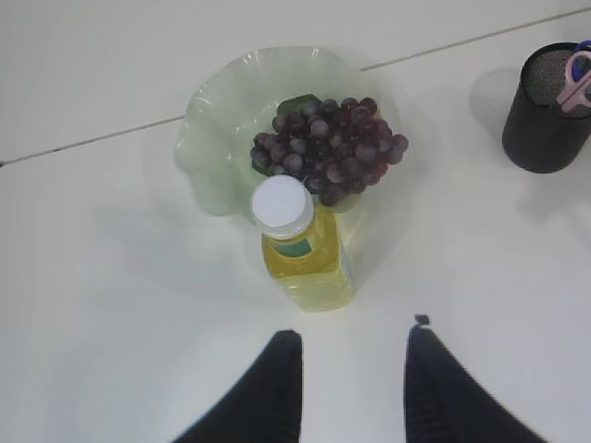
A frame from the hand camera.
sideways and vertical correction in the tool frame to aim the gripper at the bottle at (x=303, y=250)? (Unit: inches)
1.3 inches left, 3.1 inches down.

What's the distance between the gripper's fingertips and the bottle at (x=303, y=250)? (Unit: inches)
10.7 inches.

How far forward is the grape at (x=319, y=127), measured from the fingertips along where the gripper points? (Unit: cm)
41.2 centimetres.

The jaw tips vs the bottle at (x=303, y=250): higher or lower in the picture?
Lower.

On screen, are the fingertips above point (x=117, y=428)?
Yes.

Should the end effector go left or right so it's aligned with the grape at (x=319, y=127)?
Left.

